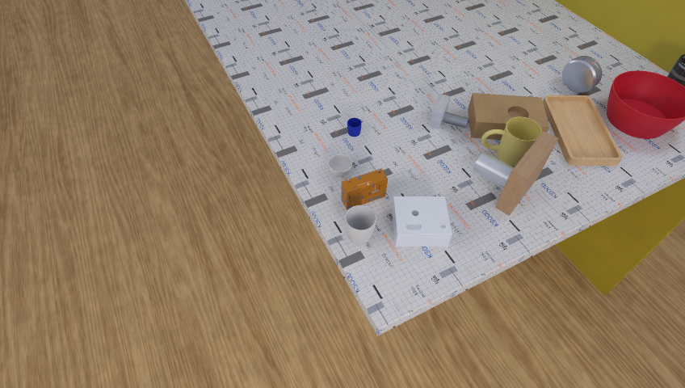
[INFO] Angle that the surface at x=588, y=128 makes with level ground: 0°
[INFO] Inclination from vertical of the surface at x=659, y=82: 10°
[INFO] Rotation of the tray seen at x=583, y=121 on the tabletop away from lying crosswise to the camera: 90°
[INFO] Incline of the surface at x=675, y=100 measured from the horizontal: 76°
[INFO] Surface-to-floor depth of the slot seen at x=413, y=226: 0.6 centimeters
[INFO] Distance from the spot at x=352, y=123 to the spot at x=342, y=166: 12.9 centimeters
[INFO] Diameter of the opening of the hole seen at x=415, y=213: 1.4 centimeters
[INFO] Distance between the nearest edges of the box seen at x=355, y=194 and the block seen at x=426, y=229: 3.3 centimeters
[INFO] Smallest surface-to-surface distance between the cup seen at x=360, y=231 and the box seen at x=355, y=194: 4.1 centimeters
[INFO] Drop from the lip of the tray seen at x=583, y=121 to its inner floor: 1.2 centimeters
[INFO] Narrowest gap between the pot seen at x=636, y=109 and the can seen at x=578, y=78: 3.4 centimeters
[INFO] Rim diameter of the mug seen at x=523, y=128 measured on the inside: 7.0 centimeters
